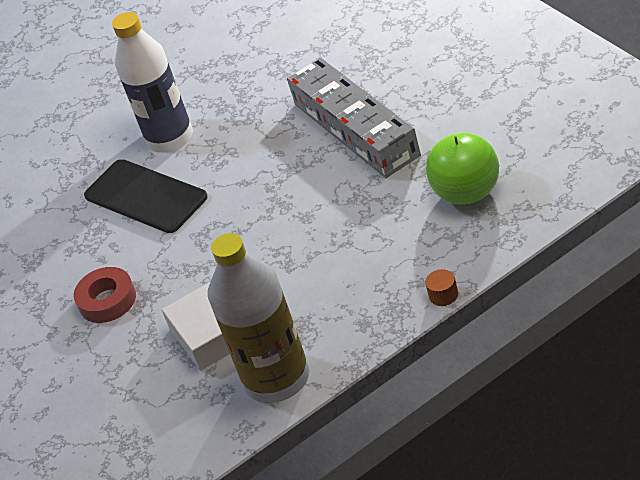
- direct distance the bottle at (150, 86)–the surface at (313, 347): 0.4 m
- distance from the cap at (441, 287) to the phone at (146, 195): 0.4 m
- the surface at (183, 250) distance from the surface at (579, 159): 0.4 m
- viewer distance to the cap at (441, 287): 1.7 m
